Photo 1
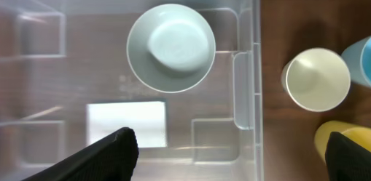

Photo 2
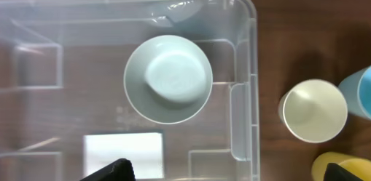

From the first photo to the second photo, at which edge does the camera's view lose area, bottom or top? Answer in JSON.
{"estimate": "bottom"}
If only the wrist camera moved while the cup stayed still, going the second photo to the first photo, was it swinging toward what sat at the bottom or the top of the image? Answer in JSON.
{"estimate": "the bottom"}
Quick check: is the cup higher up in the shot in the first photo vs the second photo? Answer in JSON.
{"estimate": "yes"}
